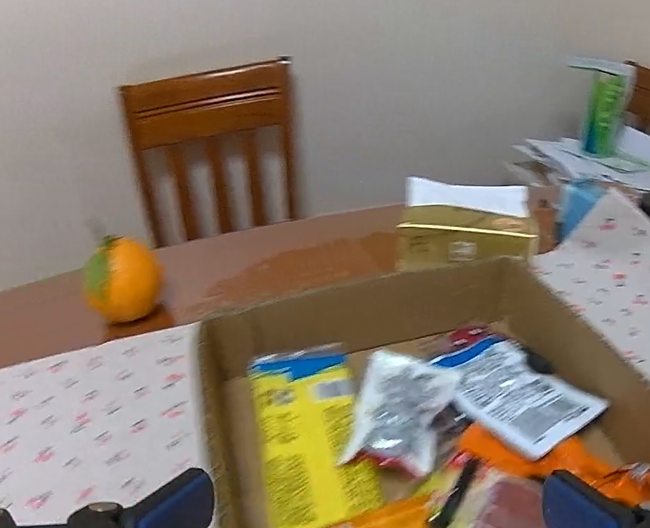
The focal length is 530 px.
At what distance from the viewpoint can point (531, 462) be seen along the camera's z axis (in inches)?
10.33

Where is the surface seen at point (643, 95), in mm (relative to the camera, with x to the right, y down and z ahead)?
(893, -528, 1263)

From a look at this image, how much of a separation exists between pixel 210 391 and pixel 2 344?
0.319 m

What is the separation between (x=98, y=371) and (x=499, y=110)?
1255mm

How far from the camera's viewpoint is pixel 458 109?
1.321 metres

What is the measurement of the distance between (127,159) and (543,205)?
923 mm

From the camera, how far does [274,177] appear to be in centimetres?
123.5

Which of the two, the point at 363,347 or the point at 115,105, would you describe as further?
the point at 115,105

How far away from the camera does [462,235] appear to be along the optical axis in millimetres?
483

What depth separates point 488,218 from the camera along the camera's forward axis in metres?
0.492

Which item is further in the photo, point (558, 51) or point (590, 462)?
point (558, 51)

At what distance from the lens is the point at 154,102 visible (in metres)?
1.065

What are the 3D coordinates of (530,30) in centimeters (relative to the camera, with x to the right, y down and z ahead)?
(53.1, -65.7, 124.7)

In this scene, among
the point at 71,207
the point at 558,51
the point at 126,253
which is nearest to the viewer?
the point at 126,253

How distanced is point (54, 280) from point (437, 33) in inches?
41.42

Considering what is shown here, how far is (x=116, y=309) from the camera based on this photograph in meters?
0.463

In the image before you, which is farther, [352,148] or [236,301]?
[352,148]

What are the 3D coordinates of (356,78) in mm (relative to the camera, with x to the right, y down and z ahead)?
(67, -456, 1224)

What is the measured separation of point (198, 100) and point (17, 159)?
461mm

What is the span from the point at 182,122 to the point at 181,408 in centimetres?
86.1

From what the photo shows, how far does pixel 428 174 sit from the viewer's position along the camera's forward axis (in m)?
1.391

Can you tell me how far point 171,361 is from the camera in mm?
428

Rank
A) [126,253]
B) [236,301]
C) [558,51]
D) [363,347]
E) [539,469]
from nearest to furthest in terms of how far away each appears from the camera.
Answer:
[539,469]
[363,347]
[126,253]
[236,301]
[558,51]
